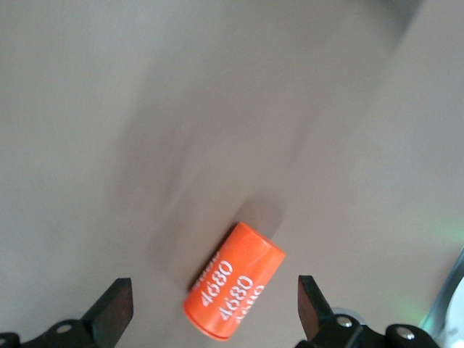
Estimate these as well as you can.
I want to touch the orange cylinder at (228, 288). How should I move, in my own frame? Give it in centimetres.
Answer:
1 centimetre right, 2 centimetres down and 4 centimetres forward
